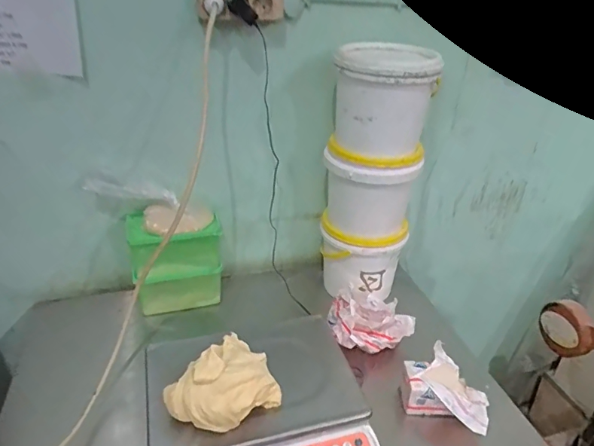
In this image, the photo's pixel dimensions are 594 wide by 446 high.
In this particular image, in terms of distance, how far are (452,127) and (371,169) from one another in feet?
1.209

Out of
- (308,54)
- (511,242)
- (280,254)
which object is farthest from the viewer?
(511,242)

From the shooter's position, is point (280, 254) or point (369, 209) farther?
point (280, 254)

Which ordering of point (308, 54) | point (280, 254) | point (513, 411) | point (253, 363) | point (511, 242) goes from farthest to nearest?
1. point (511, 242)
2. point (280, 254)
3. point (308, 54)
4. point (513, 411)
5. point (253, 363)

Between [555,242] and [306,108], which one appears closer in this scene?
[306,108]

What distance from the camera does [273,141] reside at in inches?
39.35

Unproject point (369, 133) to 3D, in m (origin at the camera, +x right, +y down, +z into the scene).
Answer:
(0.136, -0.168, 0.845)

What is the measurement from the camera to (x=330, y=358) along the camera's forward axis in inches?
29.90

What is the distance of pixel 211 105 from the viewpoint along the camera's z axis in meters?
0.945

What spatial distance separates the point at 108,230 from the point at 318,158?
512mm

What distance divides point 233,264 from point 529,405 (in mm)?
1401

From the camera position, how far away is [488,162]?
3.961ft

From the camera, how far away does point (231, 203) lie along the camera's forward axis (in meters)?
1.080

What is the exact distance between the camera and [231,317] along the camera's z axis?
0.985m

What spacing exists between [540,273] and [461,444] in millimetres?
892

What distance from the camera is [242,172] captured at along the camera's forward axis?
42.03 inches

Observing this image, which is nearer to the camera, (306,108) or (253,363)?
(253,363)

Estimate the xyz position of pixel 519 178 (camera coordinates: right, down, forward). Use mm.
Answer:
(626, -124, 1268)

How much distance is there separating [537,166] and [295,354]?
0.927m

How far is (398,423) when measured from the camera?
0.820 m

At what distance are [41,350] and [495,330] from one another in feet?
4.594

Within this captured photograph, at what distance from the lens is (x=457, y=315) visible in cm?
148.5

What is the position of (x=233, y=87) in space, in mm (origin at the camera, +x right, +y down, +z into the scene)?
(-134, -288, 953)
